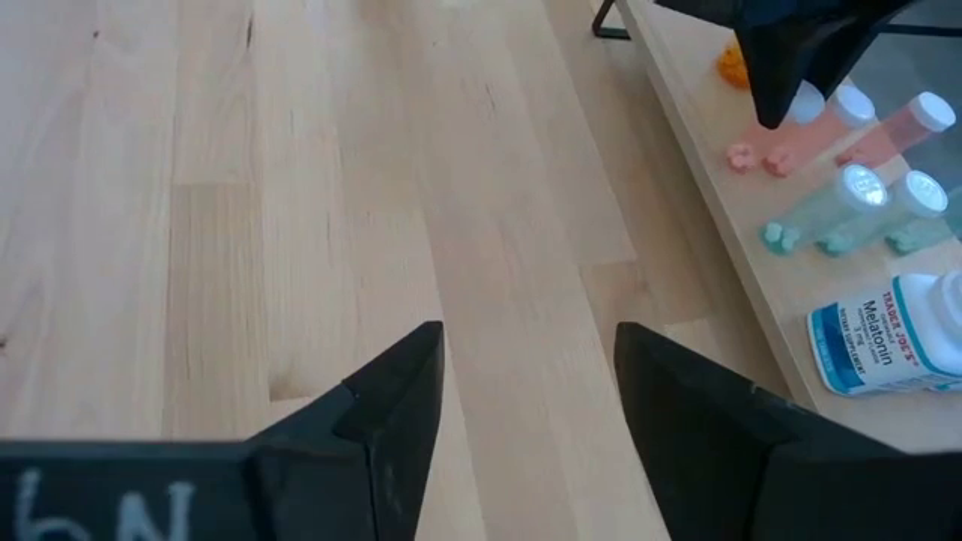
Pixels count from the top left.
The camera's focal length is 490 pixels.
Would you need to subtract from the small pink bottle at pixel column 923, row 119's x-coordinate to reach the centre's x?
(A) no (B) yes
(B)
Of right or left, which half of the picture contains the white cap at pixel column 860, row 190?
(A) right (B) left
(A)
